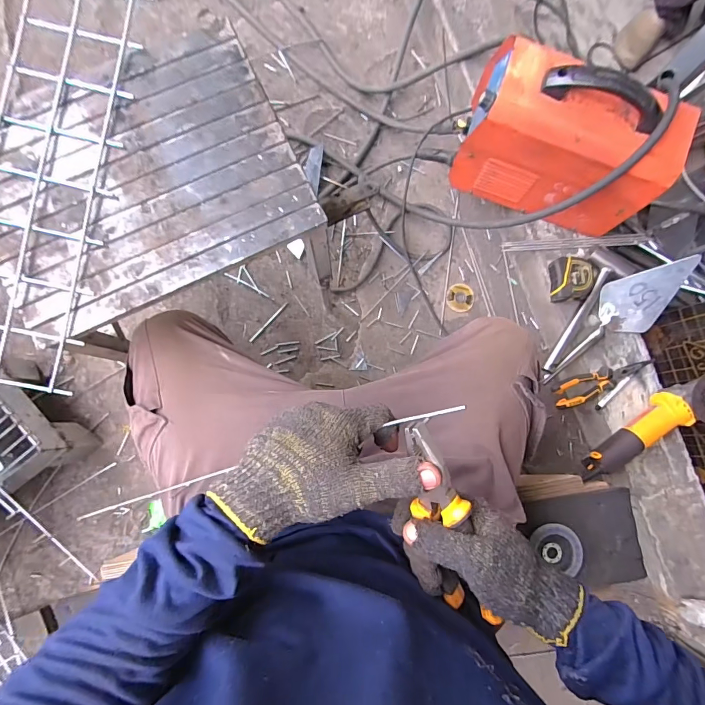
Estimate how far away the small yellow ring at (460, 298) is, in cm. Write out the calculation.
Edge pixels: (460, 283), (460, 313)
Actual size across the view ≈ 6.7 cm
Apparent size = 313 − 283 = 30 px
Focal length ≈ 400 px
Distance = focal length × actual size / apparent size = 400 × 6.7 / 30 = 89.3 cm
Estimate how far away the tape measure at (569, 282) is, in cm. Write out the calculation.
Edge pixels: (547, 270), (597, 270)
Actual size across the view ≈ 9.8 cm
Apparent size = 597 − 547 = 50 px
Distance = focal length × actual size / apparent size = 400 × 9.8 / 50 = 78.4 cm
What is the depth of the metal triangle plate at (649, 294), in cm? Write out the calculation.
Edge pixels: (599, 294), (700, 260)
Actual size across the view ≈ 20.4 cm
Apparent size = √((700 − 599)² + (294 − 260)²) = 107 px
Distance = focal length × actual size / apparent size = 400 × 20.4 / 107 = 76.3 cm
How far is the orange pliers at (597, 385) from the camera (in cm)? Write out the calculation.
Edge pixels: (545, 390), (650, 363)
Actual size across the view ≈ 21.5 cm
Apparent size = √((650 − 545)² + (390 − 363)²) = 108 px
Distance = focal length × actual size / apparent size = 400 × 21.5 / 108 = 79.6 cm
